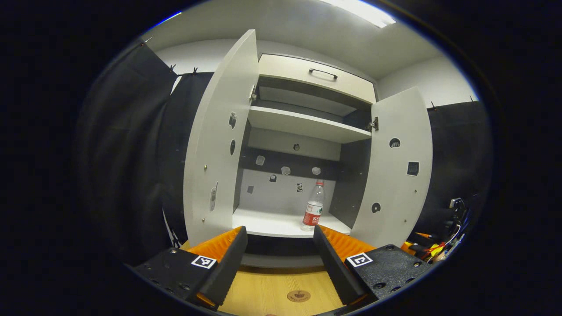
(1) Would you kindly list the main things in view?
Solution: In view are a cabinet with two doors and a drawer, a bottle, gripper jaws, dark curtains, a wooden surface and a ceiling light.
(2) Let me know the depth of the spot at pixel (x=172, y=173). I need it in centimetres. Roughly is fine. Don't use digits.
Solution: sixty-nine centimetres
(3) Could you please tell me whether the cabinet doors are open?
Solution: Yes, they are open.
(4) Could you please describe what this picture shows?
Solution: A fisheye view shows a two-jawed gripper in front of an open white cabinet with a red-labelled bottle standing inside it.
